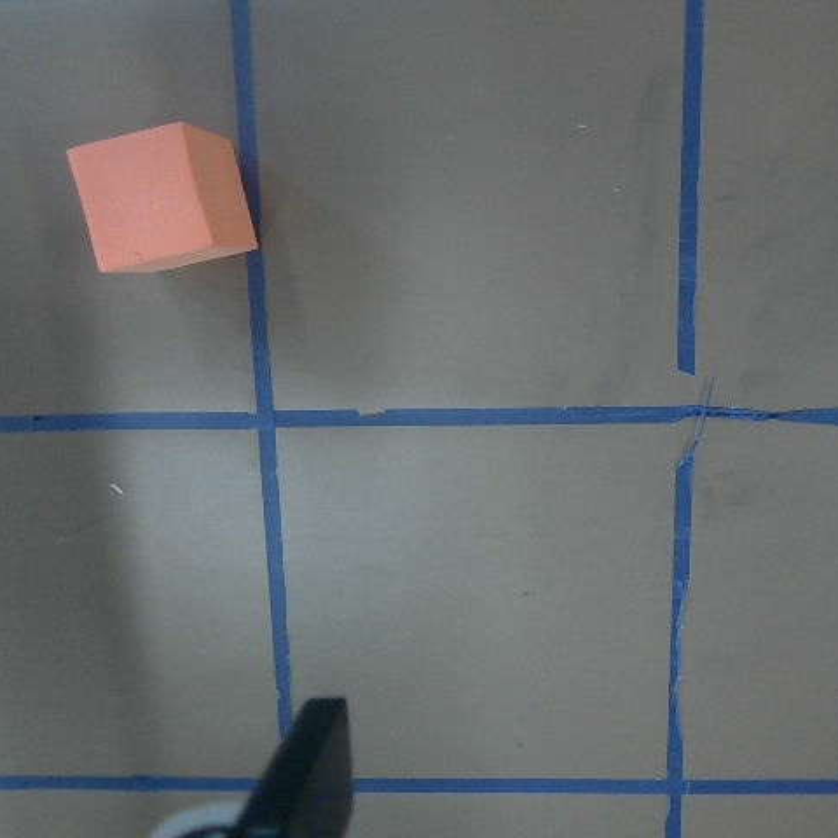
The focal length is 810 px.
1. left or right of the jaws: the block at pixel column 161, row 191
Left, that's it.
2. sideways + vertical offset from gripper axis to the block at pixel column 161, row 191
It's 19.2 centimetres to the left and 14.4 centimetres up.
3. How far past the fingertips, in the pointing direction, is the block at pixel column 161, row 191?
Still 24.4 centimetres.
